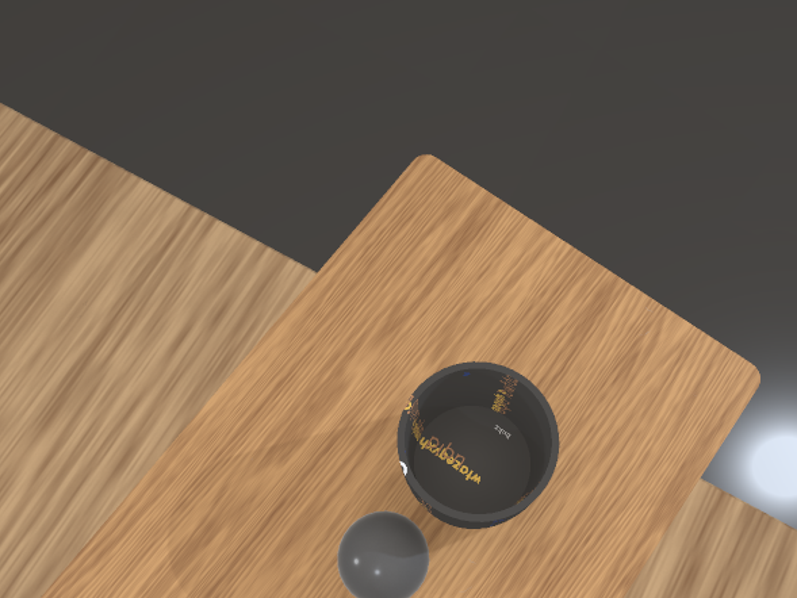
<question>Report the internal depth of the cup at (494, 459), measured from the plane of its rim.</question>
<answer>~79 mm</answer>
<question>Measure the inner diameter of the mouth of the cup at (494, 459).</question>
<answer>~85 mm</answer>
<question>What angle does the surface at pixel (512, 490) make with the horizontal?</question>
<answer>~1°</answer>
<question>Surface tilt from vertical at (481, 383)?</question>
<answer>~2°</answer>
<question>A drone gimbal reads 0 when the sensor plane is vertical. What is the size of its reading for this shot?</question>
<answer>~69°</answer>
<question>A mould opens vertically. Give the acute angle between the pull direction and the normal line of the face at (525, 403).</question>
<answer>~89°</answer>
